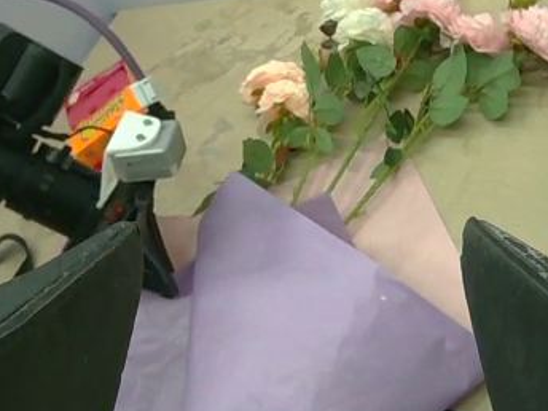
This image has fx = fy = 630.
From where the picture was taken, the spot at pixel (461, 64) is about 57.6cm away.
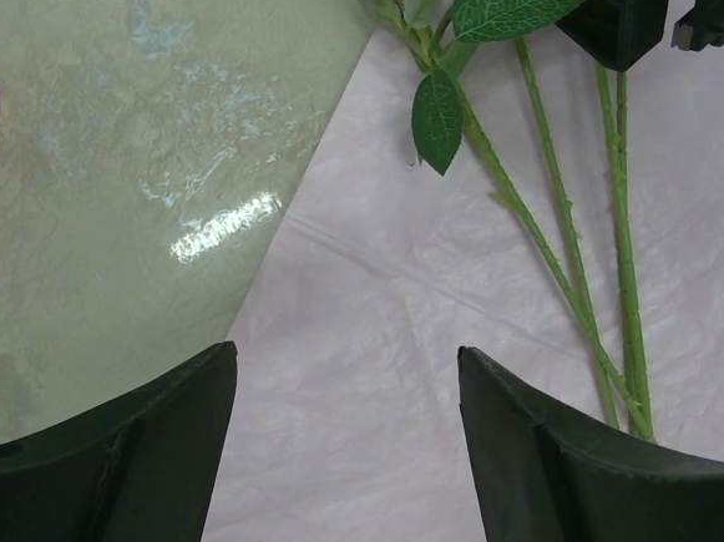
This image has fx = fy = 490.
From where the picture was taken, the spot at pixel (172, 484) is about 10.0cm away.
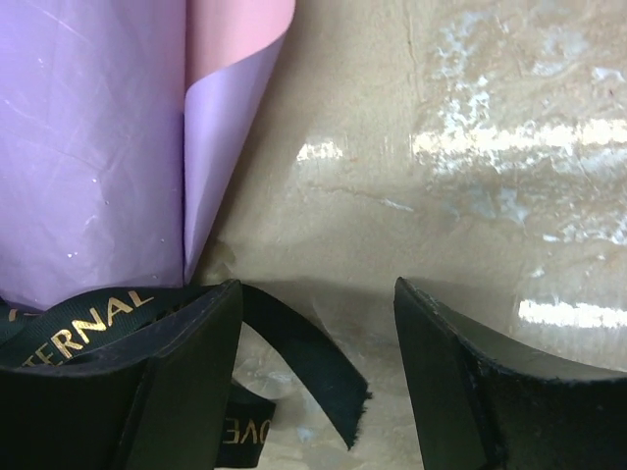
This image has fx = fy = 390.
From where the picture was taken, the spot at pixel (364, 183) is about 15.2cm away.
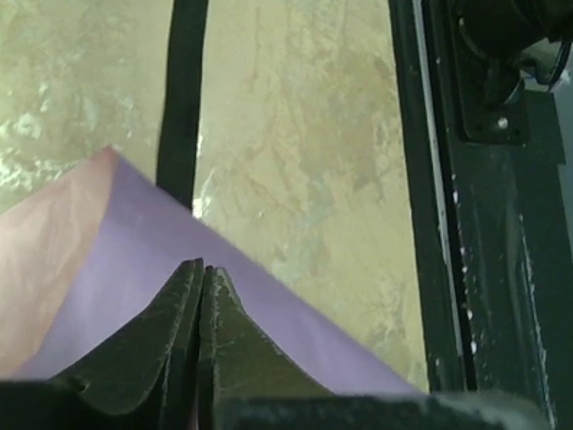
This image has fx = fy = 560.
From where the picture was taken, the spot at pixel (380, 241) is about 42.1cm away.
